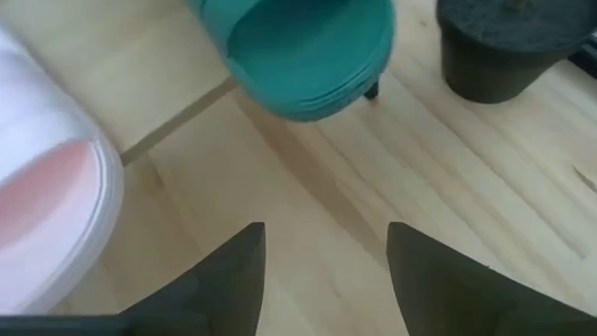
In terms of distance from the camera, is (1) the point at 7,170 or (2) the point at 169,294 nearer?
(2) the point at 169,294

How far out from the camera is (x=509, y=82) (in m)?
0.307

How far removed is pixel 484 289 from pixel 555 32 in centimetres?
28.9

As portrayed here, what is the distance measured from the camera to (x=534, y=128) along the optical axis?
0.339 m

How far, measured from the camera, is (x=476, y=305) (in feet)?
0.214

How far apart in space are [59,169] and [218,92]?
0.324 feet

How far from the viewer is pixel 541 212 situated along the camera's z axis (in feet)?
1.018

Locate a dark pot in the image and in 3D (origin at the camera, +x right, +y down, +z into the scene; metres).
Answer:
(516, 21), at (0.167, -0.113, 0.284)

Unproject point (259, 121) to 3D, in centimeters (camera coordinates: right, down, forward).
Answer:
(-4.2, -4.9, 39.1)

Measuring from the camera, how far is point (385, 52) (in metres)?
0.189

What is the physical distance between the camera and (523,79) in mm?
299

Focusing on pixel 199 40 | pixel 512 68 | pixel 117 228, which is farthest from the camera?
pixel 117 228

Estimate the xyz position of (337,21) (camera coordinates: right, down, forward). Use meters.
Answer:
(0.021, -0.079, 0.200)

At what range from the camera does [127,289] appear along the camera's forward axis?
34.4 centimetres

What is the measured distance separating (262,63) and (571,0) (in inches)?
9.95

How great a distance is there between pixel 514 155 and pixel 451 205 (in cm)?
7.6

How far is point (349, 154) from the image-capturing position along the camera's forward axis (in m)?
0.359

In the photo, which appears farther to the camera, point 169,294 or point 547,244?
point 547,244
